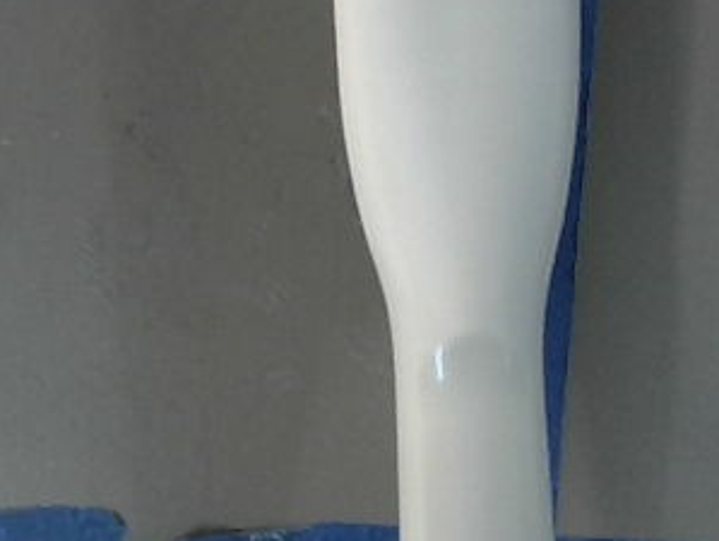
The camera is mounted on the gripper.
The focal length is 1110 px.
<question>For this image, is the spot at pixel [467, 133] less than 31 cm away from the camera? Yes or no?</question>
<answer>Yes.</answer>
<question>Can you tell if the spot at pixel [590, 143] is closer to the camera than the spot at pixel [397, 6]? Yes or no?</question>
<answer>No.</answer>
<question>Given the spot at pixel [655, 10] and the spot at pixel [409, 66], return the one closer to the camera.</question>
<answer>spot at pixel [409, 66]</answer>
<question>For the log: distance between the spot at pixel [655, 10] and the spot at pixel [590, 143] (centimeters)? Digits only.</question>
<answer>2.9</answer>
<question>Distance of the spot at pixel [27, 203] from camera < 36 cm? Yes or no?</question>
<answer>Yes.</answer>
<question>Work out how far the spot at pixel [383, 90] is from the spot at pixel [467, 133]. Use centimeters. Digits only.</question>
<answer>1.5</answer>
<question>how far away is the spot at pixel [383, 90] from the camera in this shot
Use centimeters. Digits only.</question>
<answer>17.4</answer>
